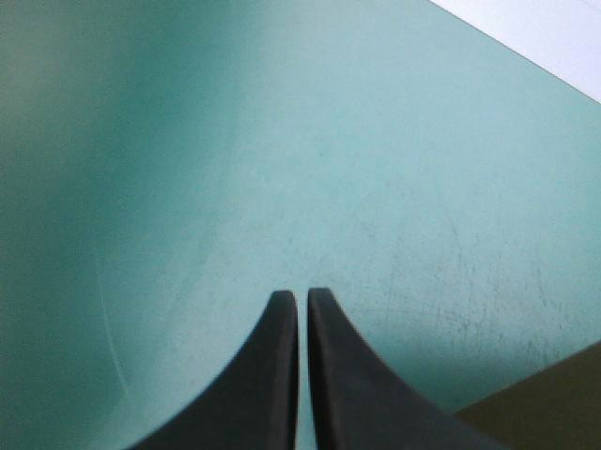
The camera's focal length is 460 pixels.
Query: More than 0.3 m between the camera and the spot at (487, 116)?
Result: Yes.
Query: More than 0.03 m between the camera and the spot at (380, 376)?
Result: Yes.
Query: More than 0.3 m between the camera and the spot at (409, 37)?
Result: Yes.
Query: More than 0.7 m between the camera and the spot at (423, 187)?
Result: No.
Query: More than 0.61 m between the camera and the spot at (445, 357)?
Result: No.
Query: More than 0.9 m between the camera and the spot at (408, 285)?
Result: No.
